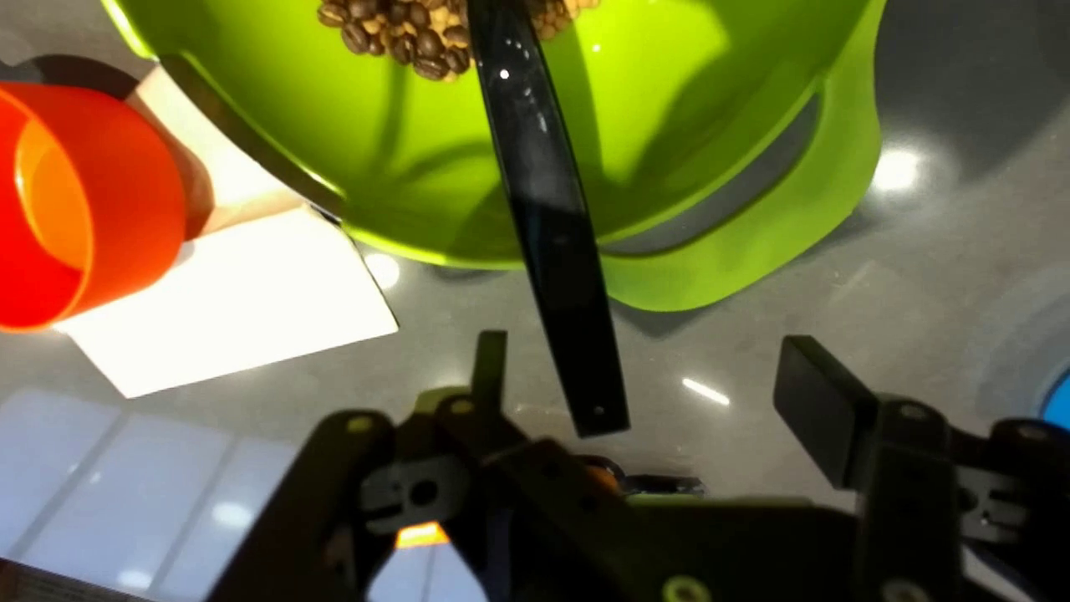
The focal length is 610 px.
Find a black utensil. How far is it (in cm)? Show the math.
Position in the image: (556, 226)
Edges: (514, 223), (586, 205)
Apparent size = √((586 − 514)² + (223 − 205)²) = 74 px
Real size ≈ 2.1 cm
Depth = focal length × real size ÷ apparent size = 610 × 2.1 ÷ 74 = 17.3 cm
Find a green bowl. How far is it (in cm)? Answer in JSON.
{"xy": [669, 285], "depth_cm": 19.2}
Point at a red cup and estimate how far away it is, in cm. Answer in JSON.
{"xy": [126, 210], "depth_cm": 21.6}
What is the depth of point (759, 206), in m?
0.171
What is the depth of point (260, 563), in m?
0.080
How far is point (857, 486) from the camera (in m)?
0.128
